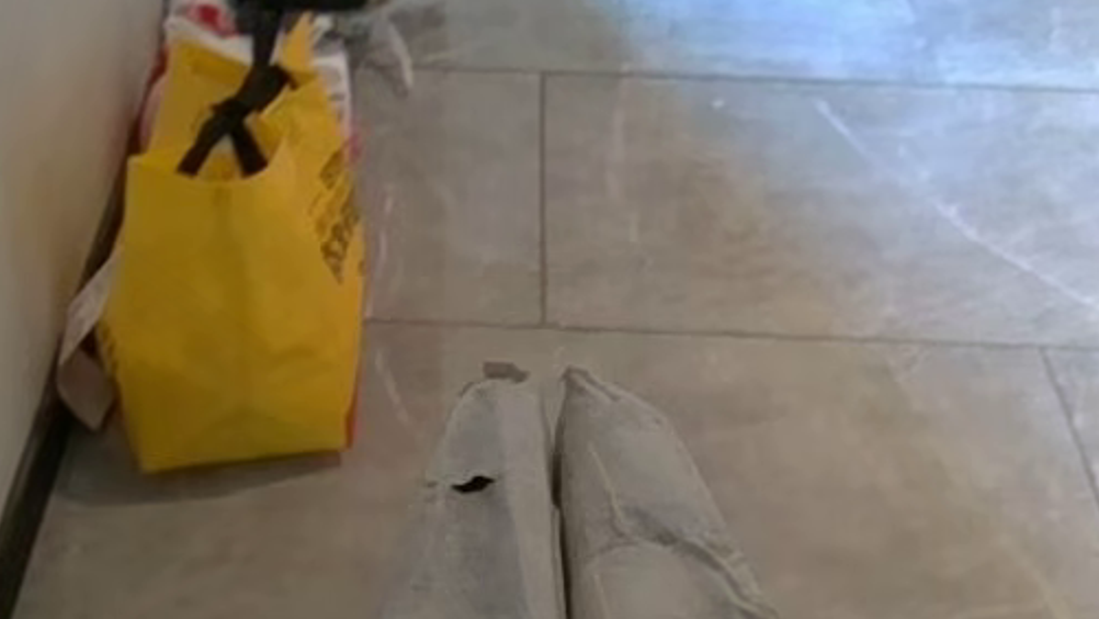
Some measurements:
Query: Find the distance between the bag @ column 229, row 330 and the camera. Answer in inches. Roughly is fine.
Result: In camera coordinates, the bag @ column 229, row 330 has a depth of 38 in.
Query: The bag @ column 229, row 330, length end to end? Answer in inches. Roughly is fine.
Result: The longest measurement of the bag @ column 229, row 330 is around 12 in.
